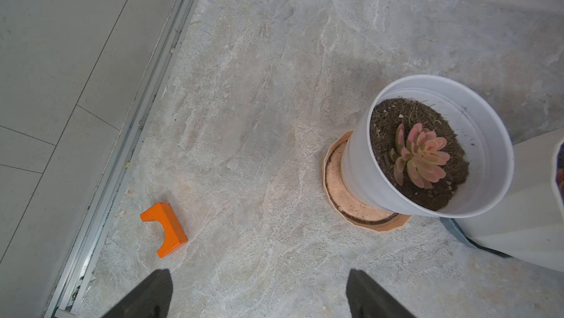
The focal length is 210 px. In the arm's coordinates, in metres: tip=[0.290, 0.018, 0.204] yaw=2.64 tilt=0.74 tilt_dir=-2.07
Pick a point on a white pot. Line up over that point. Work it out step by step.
White pot: at (474, 121)
Going straight down, the gripper lands at: (259, 240)
Error right in the picture ≈ 0.219 m
Error up in the picture ≈ 0.113 m
Picture right, in the arm's axes = (cos(yaw), sin(yaw)) = (cos(2.64), sin(2.64)) = (-0.877, 0.481)
Picture up, in the arm's axes = (-sin(yaw), cos(yaw)) = (-0.481, -0.877)
Move = error right × picture right + error up × picture up = 0.219 × (-0.877, 0.481) + 0.113 × (-0.481, -0.877) = (-0.246, 0.006) m
Target = tip + move = (0.290, 0.018) + (-0.246, 0.006) = (0.044, 0.024) m
Length of the move = √((-0.246)² + 0.006²) = 0.246 m
Lined up before the move (within 0.02 m)? 0.246 ≥ 0.02, so no
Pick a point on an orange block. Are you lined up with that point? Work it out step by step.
Orange block: at (159, 212)
Going straight down, the gripper lands at: (259, 240)
Error right in the picture ≈ -0.128 m
Error up in the picture ≈ 0.034 m
Picture right, in the arm's axes = (cos(yaw), sin(yaw)) = (cos(2.64), sin(2.64)) = (-0.877, 0.481)
Picture up, in the arm's axes = (-sin(yaw), cos(yaw)) = (-0.481, -0.877)
Move = error right × picture right + error up × picture up = -0.128 × (-0.877, 0.481) + 0.034 × (-0.481, -0.877) = (0.096, -0.091) m
Target = tip + move = (0.290, 0.018) + (0.096, -0.091) = (0.386, -0.073) m
Length of the move = √(0.096² + (-0.091)²) = 0.132 m
Lined up (within 0.02 m)? 0.132 ≥ 0.02, so no
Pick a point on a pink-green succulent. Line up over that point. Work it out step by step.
Pink-green succulent: at (419, 154)
Going straight down, the gripper lands at: (259, 240)
Error right in the picture ≈ 0.160 m
Error up in the picture ≈ 0.082 m
Picture right, in the arm's axes = (cos(yaw), sin(yaw)) = (cos(2.64), sin(2.64)) = (-0.877, 0.481)
Picture up, in the arm's axes = (-sin(yaw), cos(yaw)) = (-0.481, -0.877)
Move = error right × picture right + error up × picture up = 0.160 × (-0.877, 0.481) + 0.082 × (-0.481, -0.877) = (-0.180, 0.005) m
Target = tip + move = (0.290, 0.018) + (-0.180, 0.005) = (0.110, 0.023) m
Length of the move = √((-0.180)² + 0.005²) = 0.180 m
Lined up before the move (within 0.02 m)? 0.180 ≥ 0.02, so no
